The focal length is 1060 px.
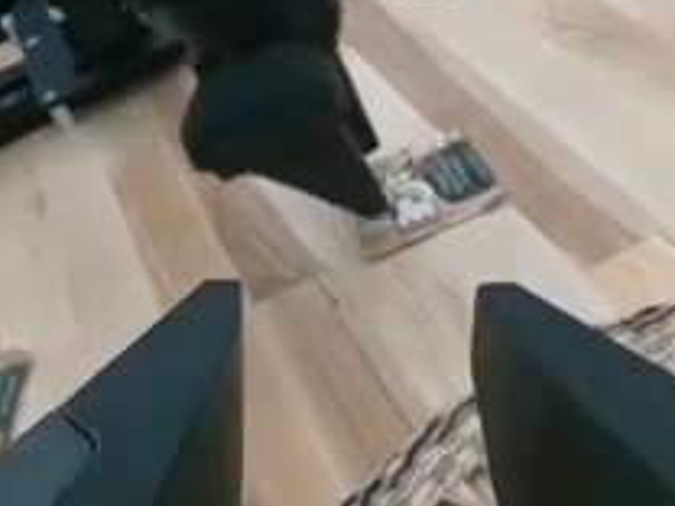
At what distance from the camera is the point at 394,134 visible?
0.584 meters

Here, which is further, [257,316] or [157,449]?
[257,316]

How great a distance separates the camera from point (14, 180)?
0.686 meters

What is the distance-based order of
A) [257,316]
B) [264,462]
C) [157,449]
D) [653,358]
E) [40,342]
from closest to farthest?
[157,449] < [653,358] < [264,462] < [257,316] < [40,342]

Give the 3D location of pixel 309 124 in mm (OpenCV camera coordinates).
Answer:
(-11, -49, 395)

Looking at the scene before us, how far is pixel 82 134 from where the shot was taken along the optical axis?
70.0 cm

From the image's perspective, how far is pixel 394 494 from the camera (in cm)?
40.8

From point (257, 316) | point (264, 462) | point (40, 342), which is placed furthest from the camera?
point (40, 342)

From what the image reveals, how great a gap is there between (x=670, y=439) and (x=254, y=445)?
0.388m

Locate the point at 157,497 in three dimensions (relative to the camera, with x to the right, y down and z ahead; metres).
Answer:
(-0.011, 0.015, 0.065)

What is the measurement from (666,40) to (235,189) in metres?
0.248

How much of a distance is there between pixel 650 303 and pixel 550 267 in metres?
0.049

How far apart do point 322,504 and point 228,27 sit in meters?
0.193

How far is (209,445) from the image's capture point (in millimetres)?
81

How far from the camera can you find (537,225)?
1.627ft

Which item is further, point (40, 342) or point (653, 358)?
point (40, 342)

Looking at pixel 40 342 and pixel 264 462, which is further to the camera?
pixel 40 342

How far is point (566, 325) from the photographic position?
9.6 centimetres

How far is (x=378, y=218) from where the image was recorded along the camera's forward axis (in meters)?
0.536

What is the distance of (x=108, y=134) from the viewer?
688 millimetres

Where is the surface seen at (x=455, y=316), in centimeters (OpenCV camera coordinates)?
(5.1, 2.7, 47.1)

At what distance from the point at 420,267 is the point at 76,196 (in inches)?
9.86

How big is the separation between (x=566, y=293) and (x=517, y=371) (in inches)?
14.76
